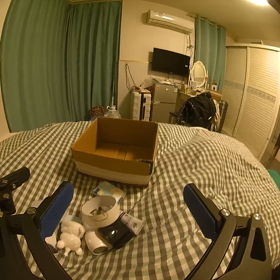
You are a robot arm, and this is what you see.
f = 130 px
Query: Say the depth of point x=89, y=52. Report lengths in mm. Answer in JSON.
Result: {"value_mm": 1809}
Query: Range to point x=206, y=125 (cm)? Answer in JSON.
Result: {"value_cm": 139.3}
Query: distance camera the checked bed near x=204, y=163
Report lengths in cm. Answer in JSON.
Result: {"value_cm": 38.6}
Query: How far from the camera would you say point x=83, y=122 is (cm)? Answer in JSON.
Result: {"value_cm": 62.0}
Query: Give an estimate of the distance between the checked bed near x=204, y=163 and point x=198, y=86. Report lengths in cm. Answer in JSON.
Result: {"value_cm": 239.1}
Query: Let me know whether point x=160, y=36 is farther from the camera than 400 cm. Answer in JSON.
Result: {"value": false}
